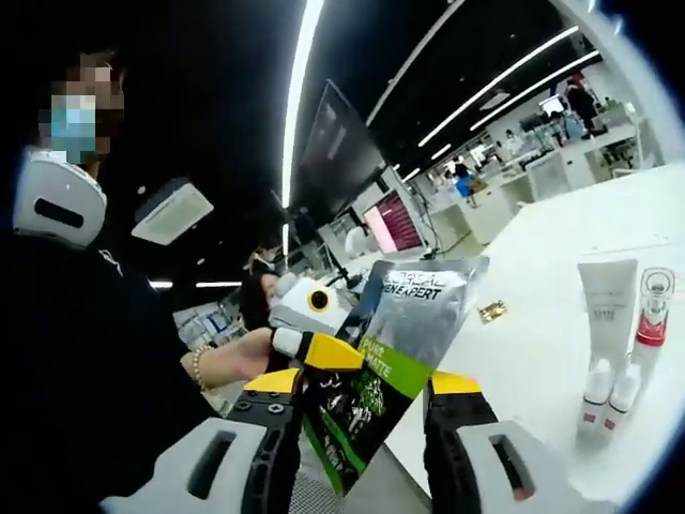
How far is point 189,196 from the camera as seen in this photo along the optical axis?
2020 mm

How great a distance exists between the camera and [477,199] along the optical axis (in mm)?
2533

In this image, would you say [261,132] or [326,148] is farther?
[261,132]

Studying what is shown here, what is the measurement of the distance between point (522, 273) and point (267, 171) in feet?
11.862

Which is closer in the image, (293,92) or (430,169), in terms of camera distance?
(293,92)

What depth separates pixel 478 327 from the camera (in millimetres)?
430

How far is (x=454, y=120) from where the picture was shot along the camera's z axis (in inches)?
171.47

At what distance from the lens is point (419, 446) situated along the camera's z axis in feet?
0.807

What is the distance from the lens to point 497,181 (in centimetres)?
228.5

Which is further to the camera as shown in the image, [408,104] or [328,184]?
[408,104]

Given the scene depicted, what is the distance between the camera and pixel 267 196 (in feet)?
12.647

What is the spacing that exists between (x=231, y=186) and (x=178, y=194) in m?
1.171

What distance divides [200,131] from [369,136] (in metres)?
2.209

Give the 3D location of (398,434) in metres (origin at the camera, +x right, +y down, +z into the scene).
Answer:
(0.070, 0.274, 0.291)

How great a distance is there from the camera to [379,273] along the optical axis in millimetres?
176

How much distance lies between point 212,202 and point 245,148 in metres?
1.082

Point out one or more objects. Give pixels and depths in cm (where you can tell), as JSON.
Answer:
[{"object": "white tube", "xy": [607, 305]}, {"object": "white table", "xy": [535, 321], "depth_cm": 31.5}, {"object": "red-capped bottle", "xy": [651, 316]}]

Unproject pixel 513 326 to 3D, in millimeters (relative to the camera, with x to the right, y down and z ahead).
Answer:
(307, 116, 353)
